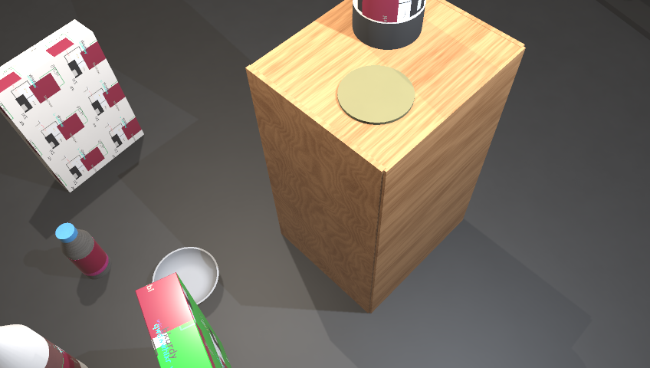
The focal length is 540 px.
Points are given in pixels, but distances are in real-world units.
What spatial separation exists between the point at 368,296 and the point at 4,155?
0.824m

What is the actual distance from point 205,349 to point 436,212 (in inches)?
15.86

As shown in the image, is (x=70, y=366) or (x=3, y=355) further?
(x=70, y=366)

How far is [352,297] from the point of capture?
929 mm

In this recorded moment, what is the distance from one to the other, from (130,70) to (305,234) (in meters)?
0.649

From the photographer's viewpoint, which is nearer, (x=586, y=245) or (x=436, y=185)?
(x=436, y=185)

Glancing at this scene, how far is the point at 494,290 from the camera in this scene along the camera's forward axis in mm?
932

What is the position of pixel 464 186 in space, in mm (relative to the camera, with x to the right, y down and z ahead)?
(223, 4, 860)

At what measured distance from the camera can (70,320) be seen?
0.928 meters

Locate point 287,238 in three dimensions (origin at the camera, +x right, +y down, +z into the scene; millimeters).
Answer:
(-70, 101, 1000)

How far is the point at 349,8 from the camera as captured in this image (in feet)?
2.311

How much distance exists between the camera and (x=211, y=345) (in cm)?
69.2

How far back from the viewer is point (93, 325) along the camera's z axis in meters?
0.922

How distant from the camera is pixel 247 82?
1.221 metres

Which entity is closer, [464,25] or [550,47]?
[464,25]

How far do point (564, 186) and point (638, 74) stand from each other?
1.217 feet

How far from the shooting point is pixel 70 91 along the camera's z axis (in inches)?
37.20
